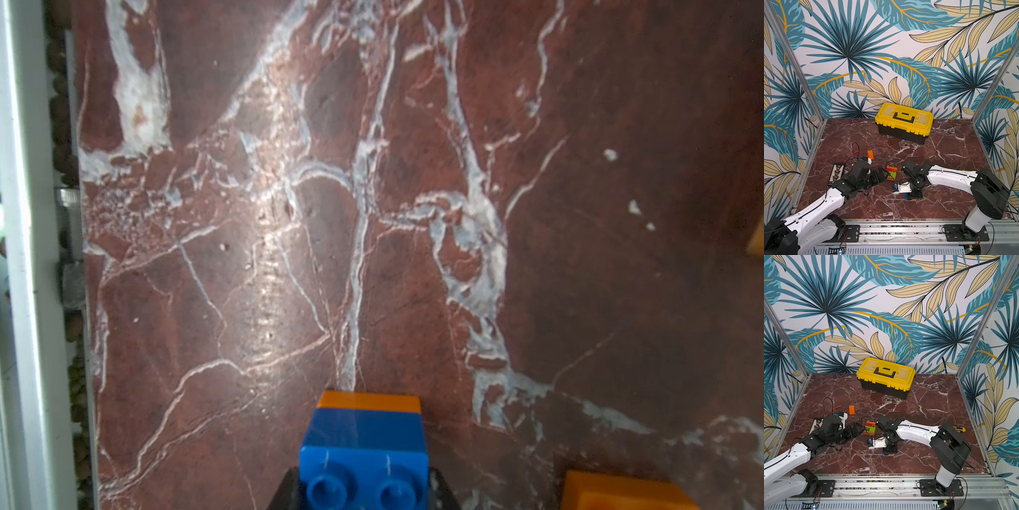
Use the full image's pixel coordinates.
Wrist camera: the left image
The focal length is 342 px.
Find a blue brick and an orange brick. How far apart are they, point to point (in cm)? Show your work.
Blue brick: pixel (363, 454), depth ≈ 8.4 cm
Orange brick: pixel (371, 401), depth ≈ 10.6 cm
Offset in the image plane ≈ 0.6 cm
Depth offset = 10.6 − 8.4 = 2.2 cm
Total distance = √(offset in the image plane² + depth offset²) = √(0.6² + 2.2²) = 2.3 cm
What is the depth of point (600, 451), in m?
0.106
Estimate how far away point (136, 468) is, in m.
0.129
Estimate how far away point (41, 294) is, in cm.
12.4
